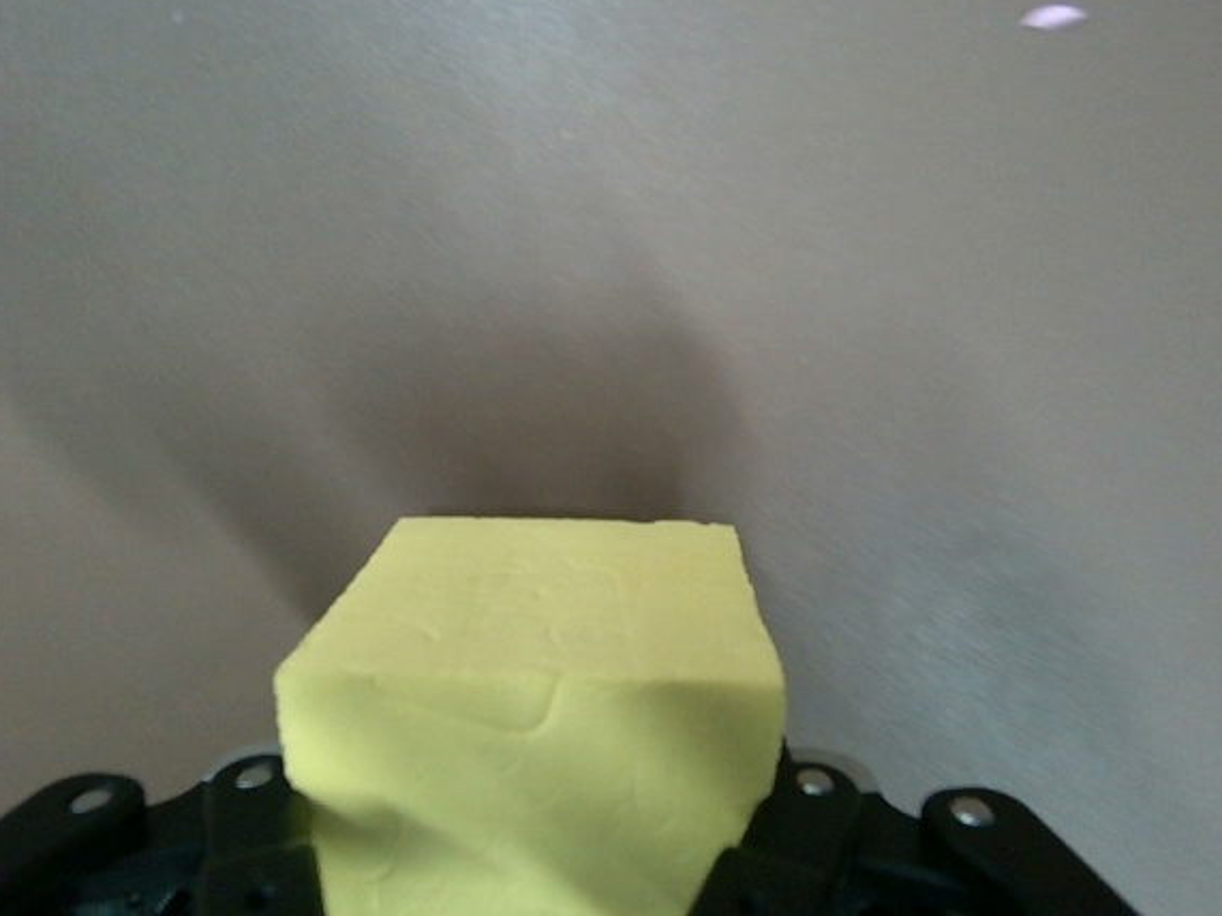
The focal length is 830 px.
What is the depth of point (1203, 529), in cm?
17.4
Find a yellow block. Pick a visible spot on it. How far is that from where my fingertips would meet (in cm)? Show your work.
Where the fingertips would meet: at (558, 725), depth ≈ 16.4 cm
Yellow block: at (533, 707), depth ≈ 10.3 cm
Forward = object depth - fingertip depth = 10.3 - 16.4 = -6.1 cm
Right of the fingertips ≈ 0.1 cm
Down from the fingertips ≈ -2.5 cm
Distance = √(forward² + right² + down²) = √((-6.1)² + 0.1² + (-2.5)²) = 6.6 cm
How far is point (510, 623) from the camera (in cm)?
11.6
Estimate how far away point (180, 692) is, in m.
0.19
